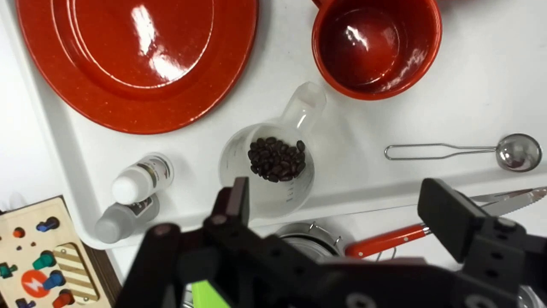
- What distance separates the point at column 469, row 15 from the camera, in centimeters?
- 29.1 cm or so.
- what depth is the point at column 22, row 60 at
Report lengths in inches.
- Approximately 13.4 in.
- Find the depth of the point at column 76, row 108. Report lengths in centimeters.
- I'd estimate 34.3 cm.
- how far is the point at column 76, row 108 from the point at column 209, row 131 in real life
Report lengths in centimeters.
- Around 14.6 cm, point to point.
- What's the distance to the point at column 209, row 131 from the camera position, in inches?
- About 13.8 in.
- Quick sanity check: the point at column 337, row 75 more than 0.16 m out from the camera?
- Yes.
